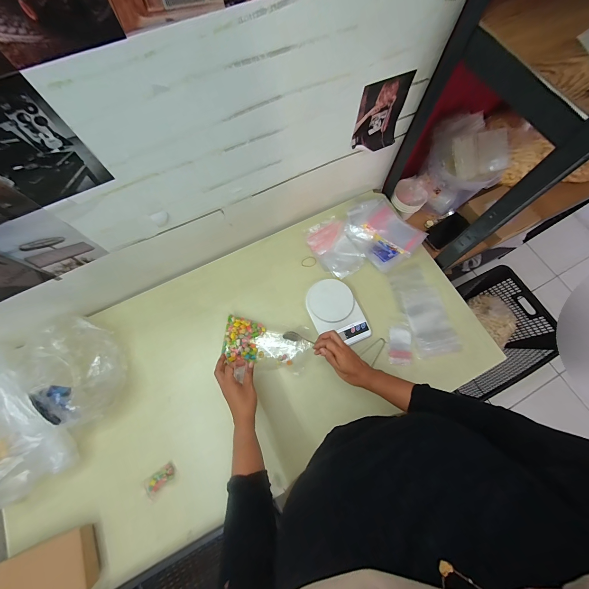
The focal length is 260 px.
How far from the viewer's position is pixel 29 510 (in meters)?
0.596

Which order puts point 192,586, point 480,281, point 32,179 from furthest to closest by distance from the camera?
point 480,281 → point 192,586 → point 32,179

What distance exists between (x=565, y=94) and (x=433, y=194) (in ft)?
1.464

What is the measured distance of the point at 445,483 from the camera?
25.6 cm

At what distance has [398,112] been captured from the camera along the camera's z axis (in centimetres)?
59.0

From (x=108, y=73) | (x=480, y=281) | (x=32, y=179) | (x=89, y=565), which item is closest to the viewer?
(x=108, y=73)

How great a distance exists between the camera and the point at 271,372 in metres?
0.669

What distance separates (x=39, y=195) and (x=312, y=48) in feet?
1.531

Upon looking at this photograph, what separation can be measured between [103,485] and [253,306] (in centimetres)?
52.9

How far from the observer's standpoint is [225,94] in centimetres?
40.2

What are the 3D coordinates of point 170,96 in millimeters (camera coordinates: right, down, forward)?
(-174, -276, 370)

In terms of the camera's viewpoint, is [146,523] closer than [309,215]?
Yes

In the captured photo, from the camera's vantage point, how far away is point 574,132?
0.377 meters

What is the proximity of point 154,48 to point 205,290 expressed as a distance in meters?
0.518

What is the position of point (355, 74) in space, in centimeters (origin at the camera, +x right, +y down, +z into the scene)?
(10.7, -38.5, 46.4)

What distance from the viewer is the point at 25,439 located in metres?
0.565

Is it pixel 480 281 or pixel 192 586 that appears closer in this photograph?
pixel 192 586

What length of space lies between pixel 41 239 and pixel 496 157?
3.482 feet

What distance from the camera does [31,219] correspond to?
42.6 cm

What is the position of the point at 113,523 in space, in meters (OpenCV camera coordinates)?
(-0.399, 0.504, 0.582)

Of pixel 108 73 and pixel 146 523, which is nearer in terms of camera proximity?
pixel 108 73

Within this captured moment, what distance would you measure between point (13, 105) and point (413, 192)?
85.6 centimetres

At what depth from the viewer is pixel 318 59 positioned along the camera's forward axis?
41.5cm
